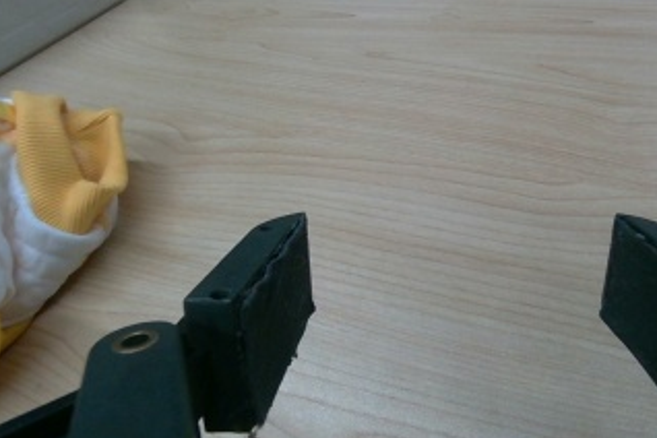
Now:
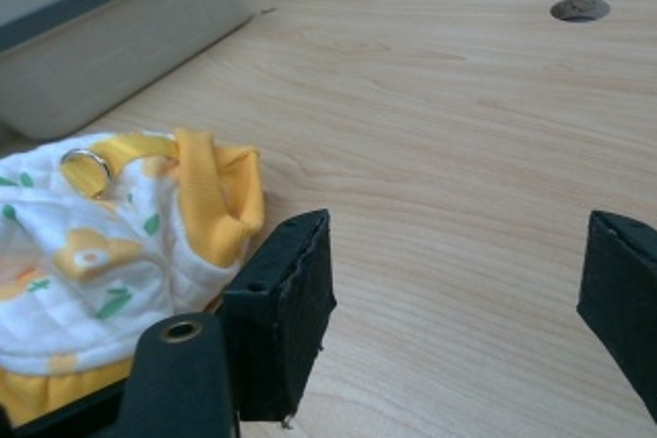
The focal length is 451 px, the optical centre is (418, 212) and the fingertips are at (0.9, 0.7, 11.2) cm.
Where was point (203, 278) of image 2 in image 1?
[54, 247]
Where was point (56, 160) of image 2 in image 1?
out of view
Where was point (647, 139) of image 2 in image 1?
[528, 73]
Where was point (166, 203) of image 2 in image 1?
[2, 170]
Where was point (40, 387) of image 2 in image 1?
out of view
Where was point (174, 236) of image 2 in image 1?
[15, 205]
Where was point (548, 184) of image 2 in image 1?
[432, 123]
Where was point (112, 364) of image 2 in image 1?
out of view
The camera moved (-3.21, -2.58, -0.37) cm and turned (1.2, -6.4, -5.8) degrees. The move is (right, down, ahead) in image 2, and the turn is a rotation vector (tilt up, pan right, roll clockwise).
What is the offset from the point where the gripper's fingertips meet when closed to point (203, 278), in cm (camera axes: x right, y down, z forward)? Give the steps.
In image 1: (54, 247)
Lens distortion: small
Without the rotation = (54, 247) rotated by (-1.2, 6.4, 5.8) degrees = (128, 222)
Shift in x = 128 − 203 = -75 px
Pixels from centre = 128 − 418 = -290 px
Depth = (focal length × move right − pixels from centre × move ahead) / shift = (451 × (-3.21) − (-290) × (-0.37)) / (-75) = (-1447.71 − 107.3) / (-75) = -1555.01 / (-75) = 20.7 cm
Right of the camera = (x − centre x) × depth / focal length = (203 − 418) × 20.7 / 451 = -9.9 cm
Down from the camera = (y − centre y) × depth / focal length = (278 − 212) × 20.7 / 451 = 3.0 cm
Offset = (right, down, depth) − fingertips = (-9.9, 3.0, 20.7) − (0.9, 0.7, 11.2) = (-10.8, 2.3, 9.5) cm
Is that point where the fingertips would close? no
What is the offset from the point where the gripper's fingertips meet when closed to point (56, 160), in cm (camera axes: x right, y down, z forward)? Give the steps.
In image 1: out of view, so can't triangulate
Depth ≈ 20.7 cm
Right of the camera ≈ -16.8 cm
Down from the camera ≈ -2.4 cm
Offset = (right, down, depth) − fingertips = (-16.8, -2.4, 20.7) − (0.9, 0.7, 11.2) = (-17.7, -3.1, 9.5) cm
Is that point where the fingertips would close? no
